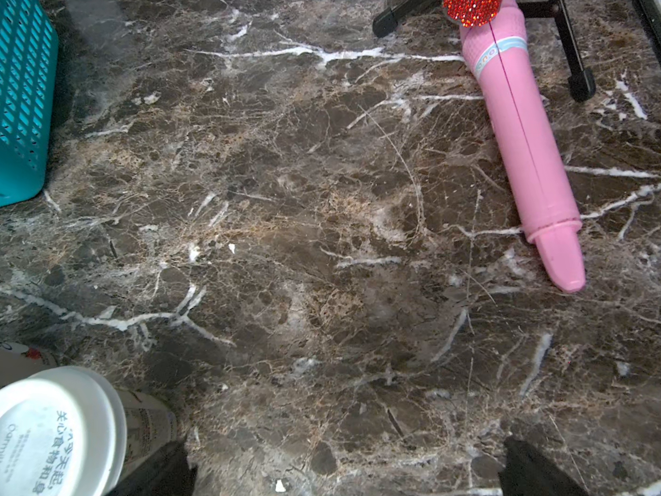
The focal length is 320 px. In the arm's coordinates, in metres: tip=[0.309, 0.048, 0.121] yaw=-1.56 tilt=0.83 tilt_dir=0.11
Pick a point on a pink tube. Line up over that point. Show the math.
Pink tube: pixel (494, 43)
Spot straight below the gripper: (362, 426)
Error right in the image ≈ 0.107 m
Error up in the image ≈ 0.250 m
Image right, in the arm's axes = (cos(yaw), sin(yaw)) = (cos(-1.56), sin(-1.56)) = (0.011, -1.000)
Image up, in the arm's axes = (-sin(yaw), cos(yaw)) = (1.000, 0.011)
Move = error right × image right + error up × image up = 0.107 × (0.011, -1.000) + 0.250 × (1.000, 0.011) = (0.251, -0.104) m
Goal = tip + move = (0.309, 0.048) + (0.251, -0.104) = (0.560, -0.056) m
Distance to move = √(0.251² + (-0.104)²) = 0.272 m
Already lined up (within 0.02 m)? 0.272 ≥ 0.02, so no
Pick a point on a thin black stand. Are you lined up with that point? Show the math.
Thin black stand: pixel (582, 84)
Spot straight below the gripper: (362, 426)
Error right in the image ≈ 0.180 m
Error up in the image ≈ 0.234 m
Image right, in the arm's axes = (cos(yaw), sin(yaw)) = (cos(-1.56), sin(-1.56)) = (0.011, -1.000)
Image up, in the arm's axes = (-sin(yaw), cos(yaw)) = (1.000, 0.011)
Move = error right × image right + error up × image up = 0.180 × (0.011, -1.000) + 0.234 × (1.000, 0.011) = (0.236, -0.177) m
Goal = tip + move = (0.309, 0.048) + (0.236, -0.177) = (0.545, -0.129) m
Distance to move = √(0.236² + (-0.177)²) = 0.295 m
Lined up (within 0.02 m)? 0.295 ≥ 0.02, so no
